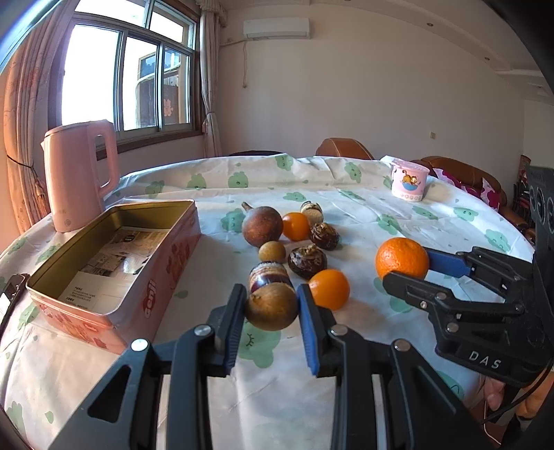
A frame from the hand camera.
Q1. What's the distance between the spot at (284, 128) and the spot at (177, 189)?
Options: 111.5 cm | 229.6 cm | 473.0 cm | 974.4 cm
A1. 229.6 cm

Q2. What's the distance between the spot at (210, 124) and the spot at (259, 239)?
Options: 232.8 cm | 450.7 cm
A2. 232.8 cm

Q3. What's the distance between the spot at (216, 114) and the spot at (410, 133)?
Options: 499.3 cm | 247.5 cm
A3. 247.5 cm

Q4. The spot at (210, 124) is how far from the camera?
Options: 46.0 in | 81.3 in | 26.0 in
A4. 81.3 in

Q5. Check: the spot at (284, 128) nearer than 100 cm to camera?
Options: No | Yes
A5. No

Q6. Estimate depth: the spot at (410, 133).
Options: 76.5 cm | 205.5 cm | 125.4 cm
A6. 205.5 cm

